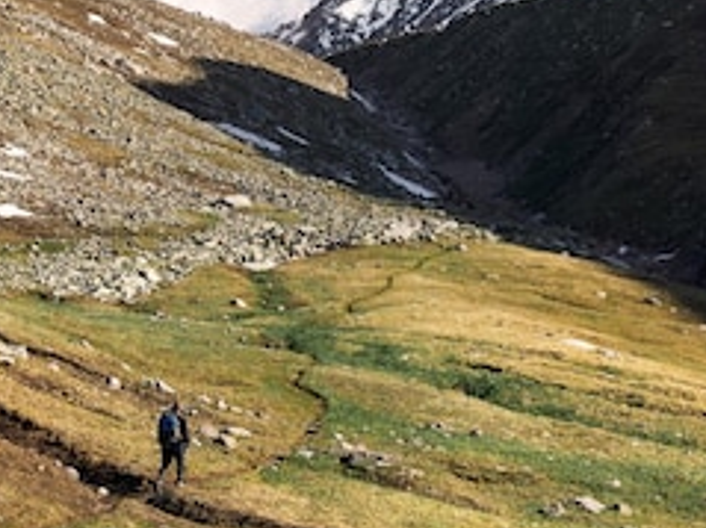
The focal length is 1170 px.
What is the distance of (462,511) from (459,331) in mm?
32534

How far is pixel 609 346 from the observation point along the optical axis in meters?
77.9

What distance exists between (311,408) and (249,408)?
315 centimetres

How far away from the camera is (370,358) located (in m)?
64.1

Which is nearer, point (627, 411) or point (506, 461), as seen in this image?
point (506, 461)

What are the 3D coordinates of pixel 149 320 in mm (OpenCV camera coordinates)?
(-11353, 3126, 67896)

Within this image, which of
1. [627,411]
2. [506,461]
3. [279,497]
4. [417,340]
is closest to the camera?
[279,497]

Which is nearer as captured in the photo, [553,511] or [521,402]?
[553,511]

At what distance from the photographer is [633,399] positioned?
60.1 metres

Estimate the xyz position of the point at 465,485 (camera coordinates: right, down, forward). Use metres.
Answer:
(4.25, 8.22, 43.91)

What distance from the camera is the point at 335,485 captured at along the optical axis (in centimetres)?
4149

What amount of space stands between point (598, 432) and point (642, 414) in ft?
14.9

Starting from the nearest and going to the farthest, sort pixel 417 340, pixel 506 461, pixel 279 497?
1. pixel 279 497
2. pixel 506 461
3. pixel 417 340

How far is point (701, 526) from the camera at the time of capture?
42.2 m

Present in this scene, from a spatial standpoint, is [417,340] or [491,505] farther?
[417,340]

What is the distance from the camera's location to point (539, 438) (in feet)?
169

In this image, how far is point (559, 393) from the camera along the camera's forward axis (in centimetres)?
5968

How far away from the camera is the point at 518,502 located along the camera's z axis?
4280 cm

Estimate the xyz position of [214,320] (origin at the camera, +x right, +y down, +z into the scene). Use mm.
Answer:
(-8290, 3378, 72785)

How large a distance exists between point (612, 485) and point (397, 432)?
31.1 feet

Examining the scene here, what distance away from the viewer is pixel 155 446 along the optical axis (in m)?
43.3

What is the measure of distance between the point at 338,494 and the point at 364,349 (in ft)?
83.9

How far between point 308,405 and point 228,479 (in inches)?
503
